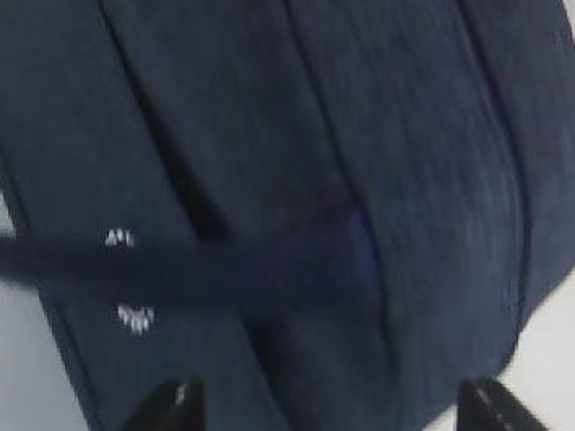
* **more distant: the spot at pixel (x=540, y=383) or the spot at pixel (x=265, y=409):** The spot at pixel (x=540, y=383)
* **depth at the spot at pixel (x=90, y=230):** 247 millimetres
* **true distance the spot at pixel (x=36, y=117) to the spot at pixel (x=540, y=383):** 323 millimetres
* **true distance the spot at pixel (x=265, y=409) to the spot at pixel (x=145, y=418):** 100 millimetres
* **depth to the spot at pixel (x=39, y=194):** 274 millimetres
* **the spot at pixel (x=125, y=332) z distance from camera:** 254 millimetres
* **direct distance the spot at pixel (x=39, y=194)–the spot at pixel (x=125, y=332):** 58 millimetres
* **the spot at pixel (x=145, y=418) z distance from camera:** 102 millimetres
